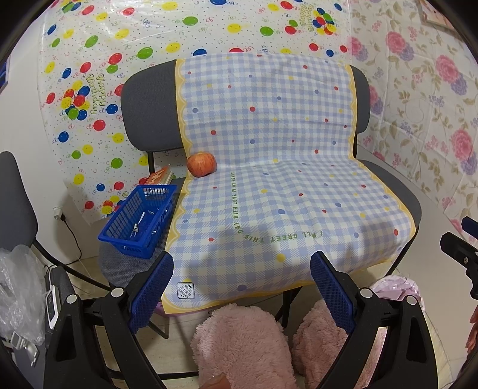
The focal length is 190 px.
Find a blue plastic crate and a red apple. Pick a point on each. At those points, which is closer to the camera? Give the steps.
Blue plastic crate: at (150, 201), depth ≈ 40.0 cm
Red apple: at (201, 164), depth ≈ 48.6 cm
Compare the depths: 40.0 < 48.6
Answer: blue plastic crate
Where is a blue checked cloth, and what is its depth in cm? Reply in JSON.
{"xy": [287, 192], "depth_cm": 40.6}
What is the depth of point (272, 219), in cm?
34.2
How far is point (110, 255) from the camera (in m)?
0.301
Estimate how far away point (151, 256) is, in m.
0.301
